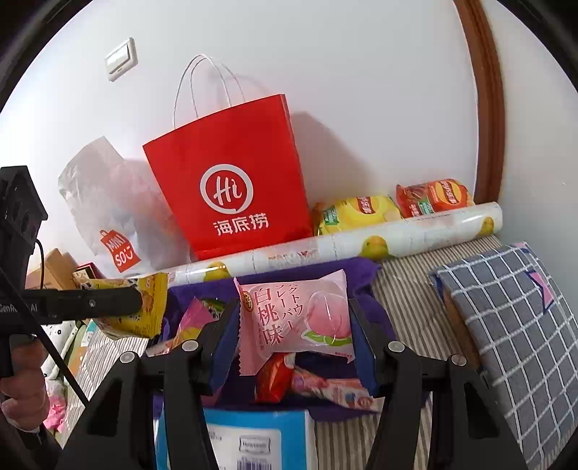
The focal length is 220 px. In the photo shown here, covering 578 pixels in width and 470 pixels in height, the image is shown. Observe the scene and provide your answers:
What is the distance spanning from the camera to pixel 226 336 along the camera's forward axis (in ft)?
0.285

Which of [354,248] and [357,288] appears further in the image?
[354,248]

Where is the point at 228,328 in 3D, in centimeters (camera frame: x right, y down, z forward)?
(-2.9, 3.6, 9.1)

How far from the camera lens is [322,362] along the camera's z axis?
0.227 metres

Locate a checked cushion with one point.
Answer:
(513,325)

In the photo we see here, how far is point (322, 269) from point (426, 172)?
35.1cm

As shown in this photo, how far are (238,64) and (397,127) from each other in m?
0.338

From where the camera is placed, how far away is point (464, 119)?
13.51 inches

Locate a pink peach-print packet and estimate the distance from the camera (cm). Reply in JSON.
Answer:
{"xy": [296, 318], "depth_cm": 10.7}

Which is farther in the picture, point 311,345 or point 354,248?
point 354,248

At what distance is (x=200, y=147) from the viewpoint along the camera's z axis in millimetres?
275

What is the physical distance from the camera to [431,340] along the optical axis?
0.223 m

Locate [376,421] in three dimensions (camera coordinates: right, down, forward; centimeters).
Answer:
(8.7, 18.2, 16.7)

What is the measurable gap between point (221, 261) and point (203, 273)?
0.039 m

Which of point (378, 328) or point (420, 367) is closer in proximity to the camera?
point (420, 367)

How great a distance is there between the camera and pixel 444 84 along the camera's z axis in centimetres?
30.3

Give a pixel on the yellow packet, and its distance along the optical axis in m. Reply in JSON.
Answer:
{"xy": [150, 318], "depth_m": 0.127}

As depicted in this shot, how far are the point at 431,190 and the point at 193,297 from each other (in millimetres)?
496

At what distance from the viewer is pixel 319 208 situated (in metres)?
0.422

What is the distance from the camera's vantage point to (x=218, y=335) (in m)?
0.083
